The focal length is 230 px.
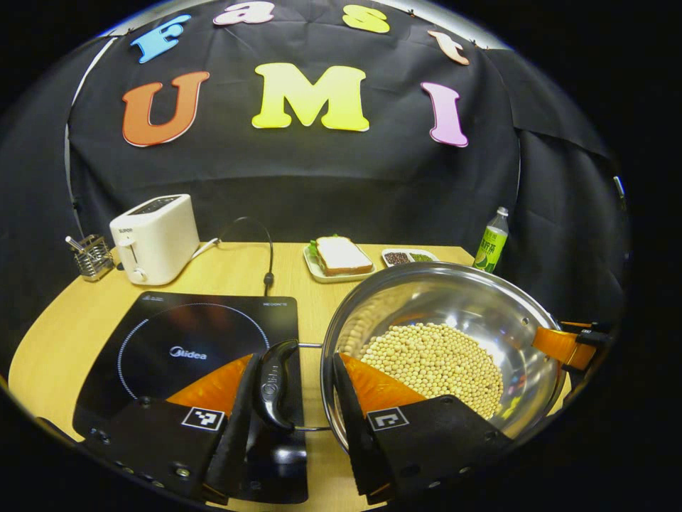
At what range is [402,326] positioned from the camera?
9.61 inches

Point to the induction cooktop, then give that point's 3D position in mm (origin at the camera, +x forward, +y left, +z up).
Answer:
(190, 340), at (213, 177, -119)

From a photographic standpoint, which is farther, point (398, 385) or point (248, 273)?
point (248, 273)

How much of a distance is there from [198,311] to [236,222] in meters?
0.467

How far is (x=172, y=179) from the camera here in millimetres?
540

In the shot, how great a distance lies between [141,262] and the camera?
1.012 feet

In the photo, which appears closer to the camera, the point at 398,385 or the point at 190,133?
the point at 398,385

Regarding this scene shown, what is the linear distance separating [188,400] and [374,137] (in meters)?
0.790

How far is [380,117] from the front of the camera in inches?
24.19

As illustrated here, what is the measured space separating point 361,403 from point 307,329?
27.3 cm

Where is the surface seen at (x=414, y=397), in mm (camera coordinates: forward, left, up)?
(83, -38, -73)

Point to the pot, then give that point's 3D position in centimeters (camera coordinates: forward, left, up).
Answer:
[454, 299], at (25.4, -14.4, -6.0)

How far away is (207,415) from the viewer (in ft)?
0.176

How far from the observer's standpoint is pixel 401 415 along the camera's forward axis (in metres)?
0.065

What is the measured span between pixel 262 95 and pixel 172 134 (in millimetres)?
321

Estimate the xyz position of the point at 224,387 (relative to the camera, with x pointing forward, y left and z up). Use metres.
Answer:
(0.086, 0.056, -0.078)

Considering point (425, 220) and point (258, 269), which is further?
point (425, 220)

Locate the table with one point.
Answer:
[84, 320]

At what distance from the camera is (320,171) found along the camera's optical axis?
65.6 centimetres

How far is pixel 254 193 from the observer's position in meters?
0.641
